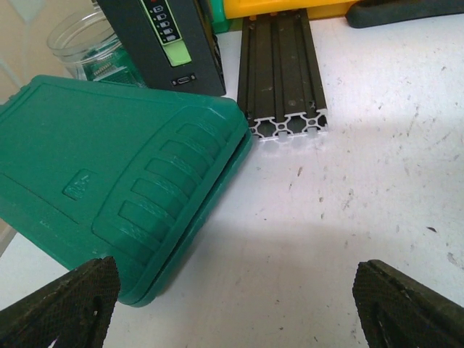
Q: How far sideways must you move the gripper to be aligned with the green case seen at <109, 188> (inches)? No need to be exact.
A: Just about 3 inches left.
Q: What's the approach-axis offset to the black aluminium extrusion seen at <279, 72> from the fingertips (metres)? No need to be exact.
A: Estimated 0.15 metres.
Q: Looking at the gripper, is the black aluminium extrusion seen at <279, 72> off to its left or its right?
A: The answer is right.
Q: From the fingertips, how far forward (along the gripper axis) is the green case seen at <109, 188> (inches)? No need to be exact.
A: The green case seen at <109, 188>: 2 inches.
